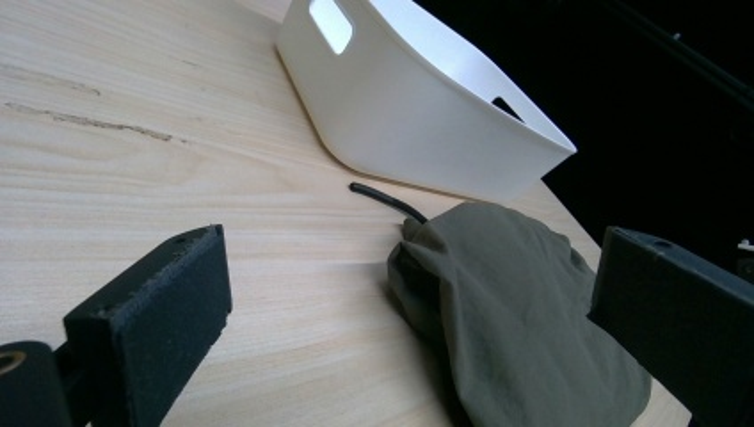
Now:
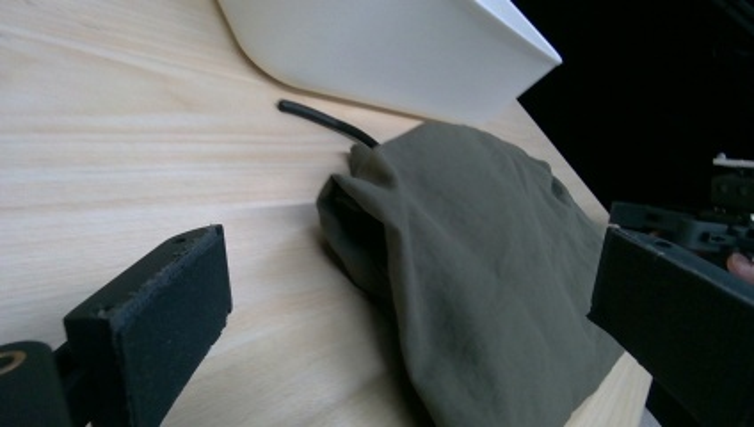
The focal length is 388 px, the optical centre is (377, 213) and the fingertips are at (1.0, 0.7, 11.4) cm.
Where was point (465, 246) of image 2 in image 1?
[498, 300]
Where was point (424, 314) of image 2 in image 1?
[468, 348]
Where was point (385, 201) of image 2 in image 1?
[439, 262]
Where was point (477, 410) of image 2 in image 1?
[510, 424]
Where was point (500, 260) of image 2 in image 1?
[526, 312]
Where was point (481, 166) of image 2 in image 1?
[509, 237]
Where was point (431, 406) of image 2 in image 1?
[474, 419]
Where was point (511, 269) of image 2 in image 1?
[535, 319]
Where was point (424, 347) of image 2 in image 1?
[468, 373]
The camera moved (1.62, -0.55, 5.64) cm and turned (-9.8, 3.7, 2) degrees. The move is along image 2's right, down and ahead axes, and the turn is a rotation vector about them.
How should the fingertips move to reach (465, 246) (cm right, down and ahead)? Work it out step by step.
In image 1: (498, 300)
Lens distortion: small
Without the rotation = (498, 300) rotated by (9.8, -3.7, -2) degrees = (470, 228)
Parallax in y = 228 - 246 = -18 px
Pixels from centre = 228 - 213 = 15 px
Depth = (focal length × move down - pixels from centre × move ahead) / parallax = (388 × (-0.55) - 15 × 5.64) / (-18) = (-213.4 - 84.6) / (-18) = -298 / (-18) = 16.6 cm
Right of the camera = (x - centre x) × depth / focal length = (465 - 377) × 16.6 / 388 = 3.8 cm
Down from the camera = (y - centre y) × depth / focal length = (246 - 213) × 16.6 / 388 = 1.4 cm
Offset = (right, down, depth) - fingertips = (3.8, 1.4, 16.6) - (1.0, 0.7, 11.4) = (2.8, 0.7, 5.2) cm
Would closing now pinch that exact spot? no
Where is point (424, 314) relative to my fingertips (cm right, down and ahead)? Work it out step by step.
In image 1: (468, 348)
Lens distortion: small
Without the rotation = (468, 348) rotated by (9.8, -3.7, -2) degrees = (442, 273)
Parallax in y = 273 - 314 = -41 px
Pixels from centre = 273 - 213 = 60 px
Depth = (focal length × move down - pixels from centre × move ahead) / parallax = (388 × (-0.55) - 60 × 5.64) / (-41) = (-213.4 - 338.4) / (-41) = -551.8 / (-41) = 13.5 cm
Right of the camera = (x - centre x) × depth / focal length = (424 - 377) × 13.5 / 388 = 1.6 cm
Down from the camera = (y - centre y) × depth / focal length = (314 - 213) × 13.5 / 388 = 3.5 cm
Offset = (right, down, depth) - fingertips = (1.6, 3.5, 13.5) - (1.0, 0.7, 11.4) = (0.6, 2.8, 2.1) cm
Would closing now pinch that exact spot? no
